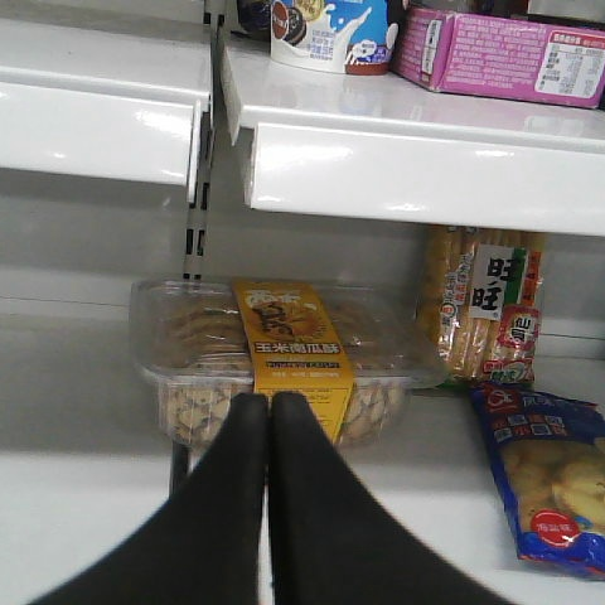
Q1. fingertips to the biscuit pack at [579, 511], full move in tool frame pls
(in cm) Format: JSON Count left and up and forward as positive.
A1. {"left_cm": -21.4, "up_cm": -23.0, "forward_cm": 24.0}

